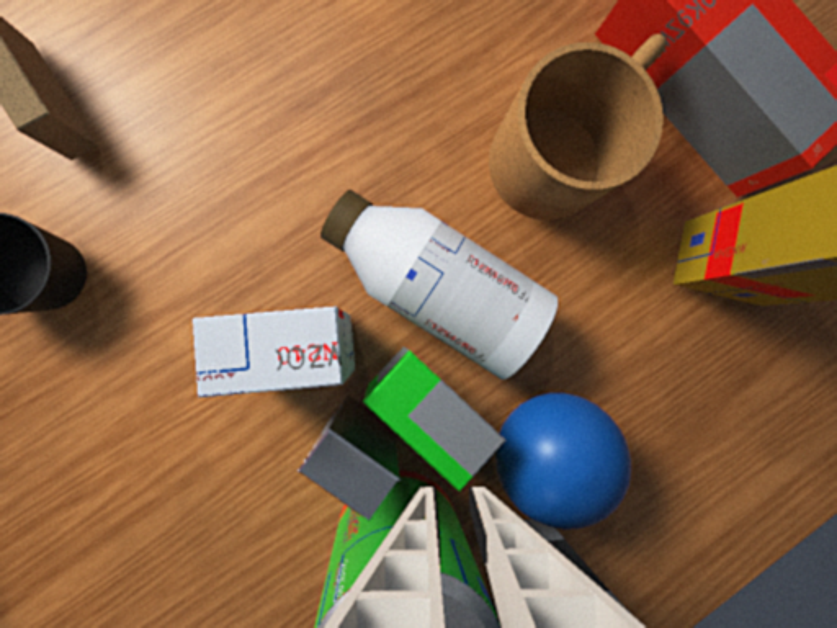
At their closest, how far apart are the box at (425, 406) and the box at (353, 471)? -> 0.8 centimeters.
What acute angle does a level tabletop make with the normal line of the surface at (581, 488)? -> 80 deg.
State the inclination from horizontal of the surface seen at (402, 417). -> 0 deg.
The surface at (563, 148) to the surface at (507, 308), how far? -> 12.0 centimeters.
